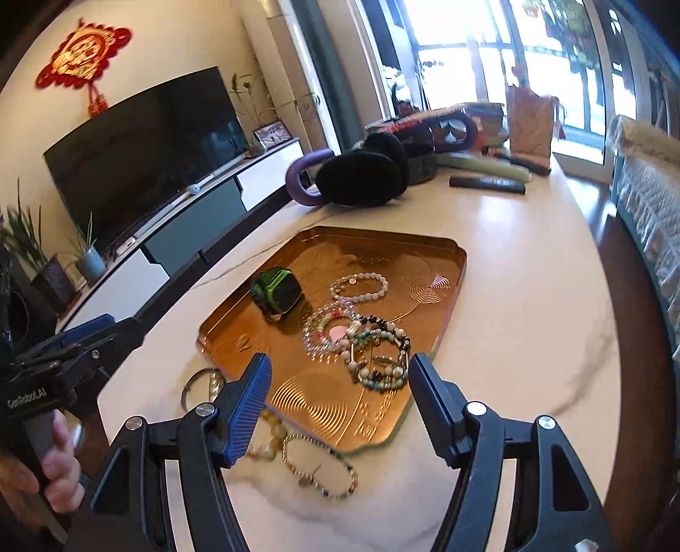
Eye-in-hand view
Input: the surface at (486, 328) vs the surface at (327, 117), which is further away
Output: surface at (327, 117)
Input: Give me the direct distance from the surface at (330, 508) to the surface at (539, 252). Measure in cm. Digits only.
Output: 34.9
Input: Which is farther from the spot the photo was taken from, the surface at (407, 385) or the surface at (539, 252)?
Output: surface at (539, 252)
